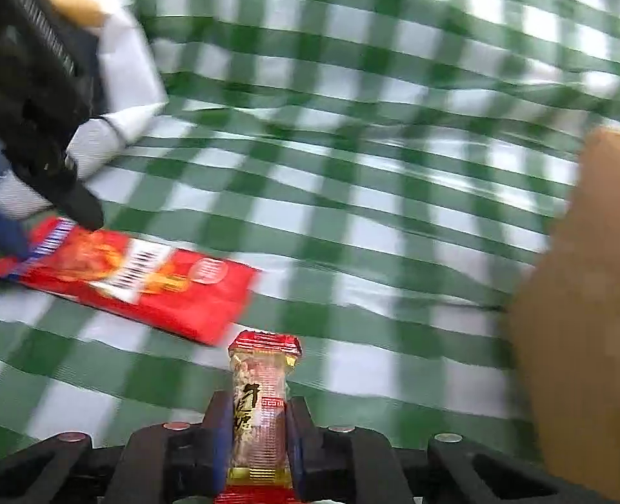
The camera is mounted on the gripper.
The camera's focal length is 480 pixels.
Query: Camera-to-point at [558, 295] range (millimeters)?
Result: ~217 mm
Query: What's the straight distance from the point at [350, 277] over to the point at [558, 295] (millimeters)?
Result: ~118 mm
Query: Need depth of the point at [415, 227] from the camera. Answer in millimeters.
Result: ~332 mm
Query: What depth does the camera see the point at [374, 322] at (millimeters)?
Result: ~253 mm
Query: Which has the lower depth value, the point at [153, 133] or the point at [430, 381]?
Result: the point at [430, 381]
